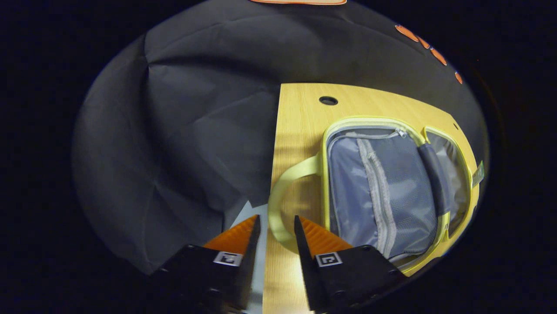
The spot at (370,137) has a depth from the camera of 21.6cm.
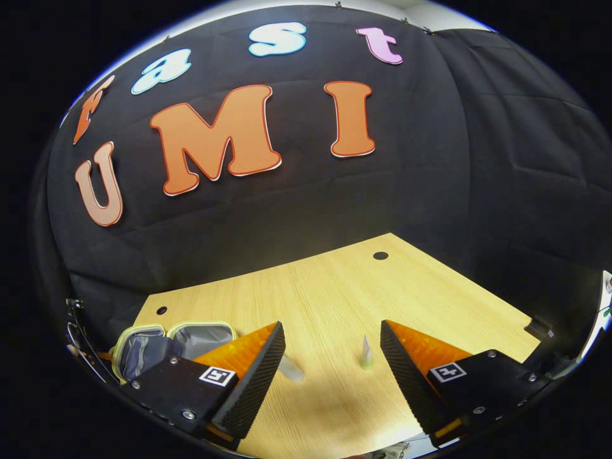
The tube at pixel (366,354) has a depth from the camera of 27.8cm.
